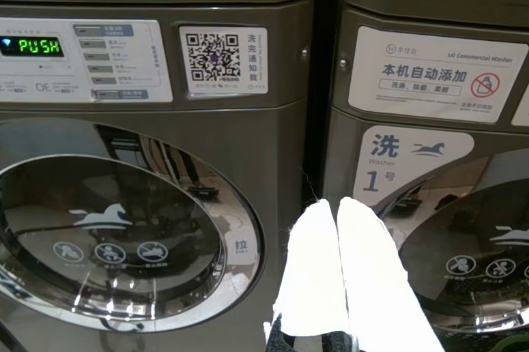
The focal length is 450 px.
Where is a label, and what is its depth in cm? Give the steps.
Position in the image: (441, 78)
Opposite edges: (353, 67), (512, 84)
Size in the image = √((512 − 353)² + (84 − 67)²) = 160 px
Real size ≈ 19.0 cm
Depth = focal length × real size / size in the image = 450 × 19.0 / 160 = 53.4 cm
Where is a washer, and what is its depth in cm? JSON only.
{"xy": [95, 181], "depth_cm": 68.3}
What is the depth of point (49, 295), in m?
0.88
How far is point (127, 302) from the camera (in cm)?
91.9
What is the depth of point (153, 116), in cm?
58.2
